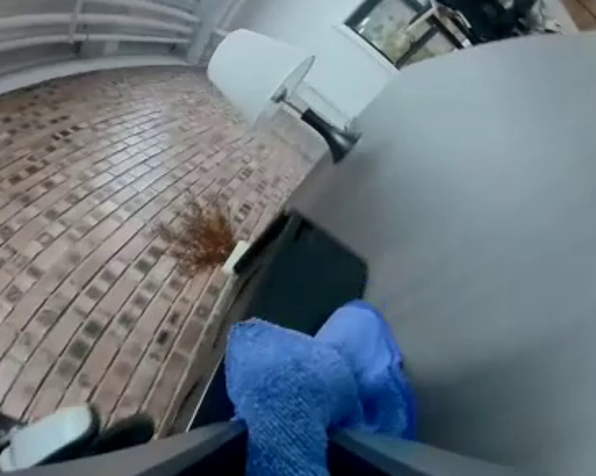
**Determine whether the tray seen at [311, 275] or the cloth seen at [293, 429] is closer to the camera.
(A) the tray
(B) the cloth**
B

**what depth is pixel [95, 210] at
(A) 73.1 cm
(B) 33.8 cm
(C) 158.1 cm**
A

**Compute the depth of pixel [208, 283] in camera coordinates.
(A) 36.6 cm
(B) 82.2 cm
(C) 24.5 cm
(D) 54.9 cm**
B

**Report the point-to-point distance between the tray seen at [311, 275] and pixel [308, 437].
(A) 11.5 cm
(B) 8.1 cm**
A

**which is nearer, pixel [308, 437] or pixel [203, 197]
(A) pixel [308, 437]
(B) pixel [203, 197]**
A

**pixel [495, 293] further from lens than pixel [151, 290]
(A) Yes
(B) No**
B

